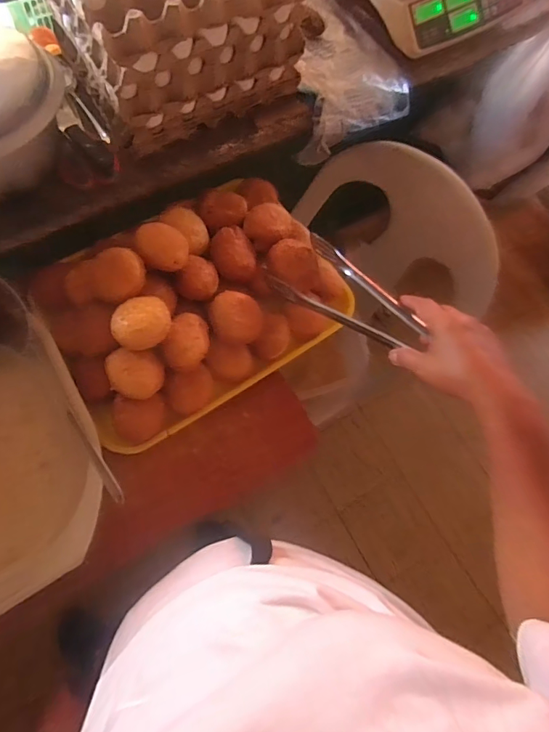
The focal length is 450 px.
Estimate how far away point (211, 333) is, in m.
0.552
